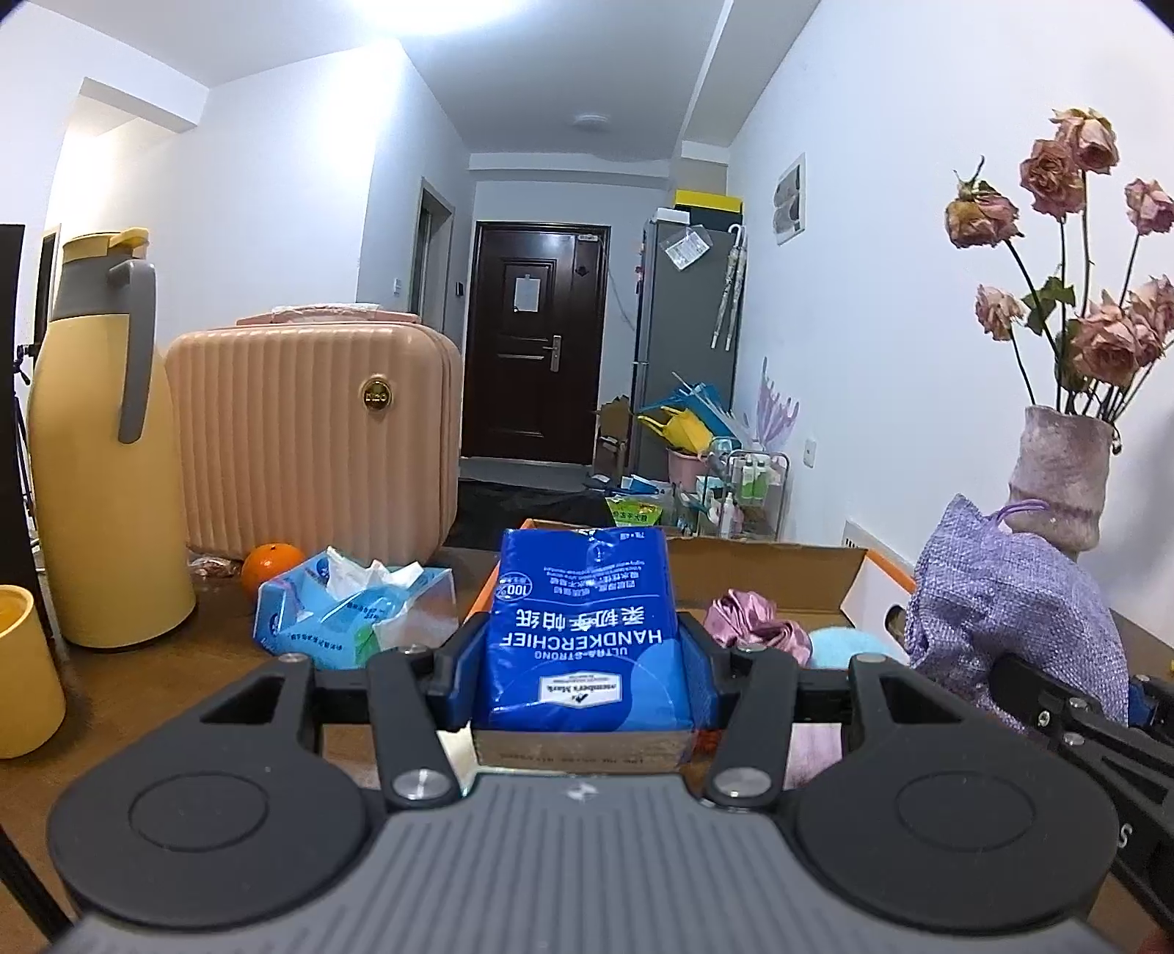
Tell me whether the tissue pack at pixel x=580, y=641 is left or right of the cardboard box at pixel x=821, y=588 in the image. Left.
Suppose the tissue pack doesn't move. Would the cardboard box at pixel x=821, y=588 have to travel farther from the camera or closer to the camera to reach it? Closer.
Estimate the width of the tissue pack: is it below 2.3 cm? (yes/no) No.
